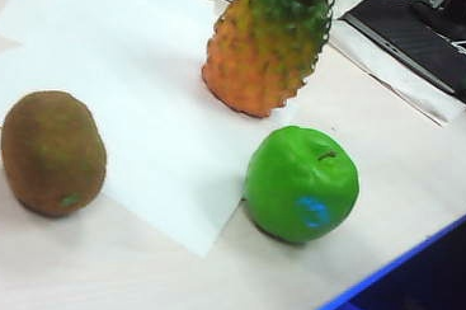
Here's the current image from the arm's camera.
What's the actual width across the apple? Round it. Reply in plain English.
The apple: about 7 cm.
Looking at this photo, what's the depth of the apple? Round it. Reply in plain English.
38 cm or so.
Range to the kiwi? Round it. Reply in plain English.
Approximately 30 cm.
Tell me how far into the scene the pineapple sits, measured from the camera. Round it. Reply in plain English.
Roughly 50 cm from the viewpoint.
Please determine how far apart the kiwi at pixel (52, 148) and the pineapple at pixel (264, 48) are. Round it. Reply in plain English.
The distance is about 24 cm.
